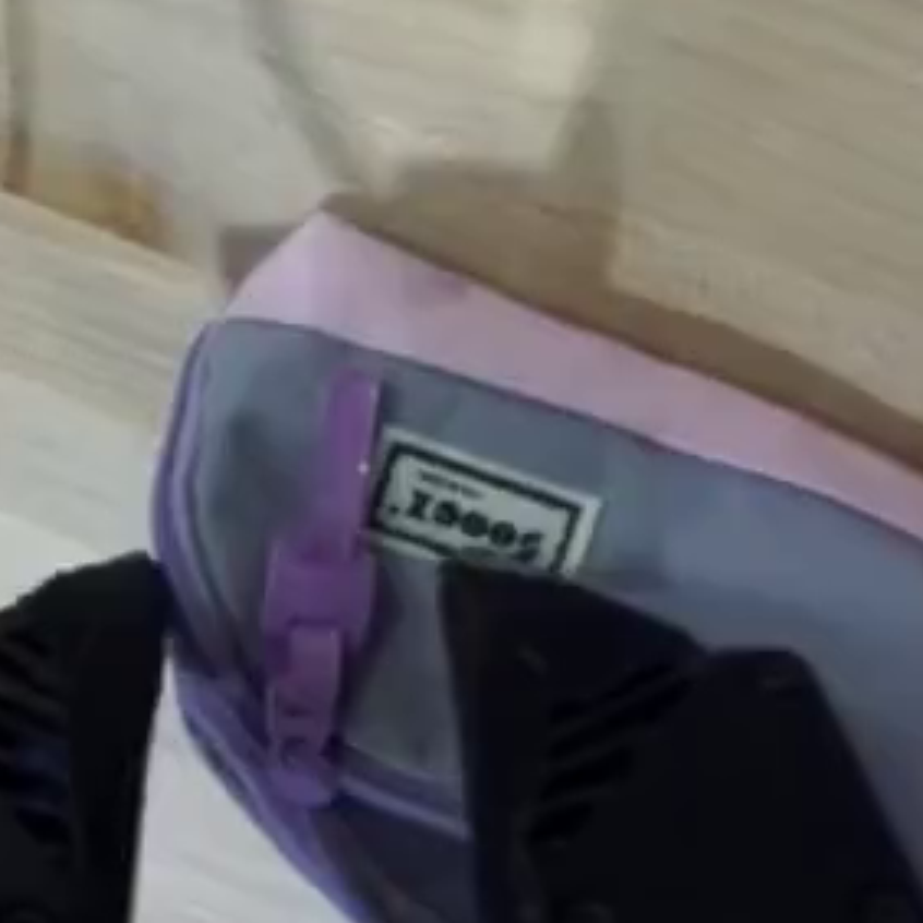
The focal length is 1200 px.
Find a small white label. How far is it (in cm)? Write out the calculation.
Location: (463, 505)
Opposite edges: (376, 484), (592, 538)
Size in pixels = √((592 - 376)² + (538 - 484)²) = 223 px
Real size ≈ 3.9 cm
Distance from the camera = focal length × real size / size in pixels = 1200 × 3.9 / 223 = 21.0 cm
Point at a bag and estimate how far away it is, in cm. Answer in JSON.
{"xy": [414, 427], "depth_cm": 21.2}
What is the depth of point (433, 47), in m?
0.210
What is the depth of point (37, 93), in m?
0.240
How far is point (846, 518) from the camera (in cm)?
21.0
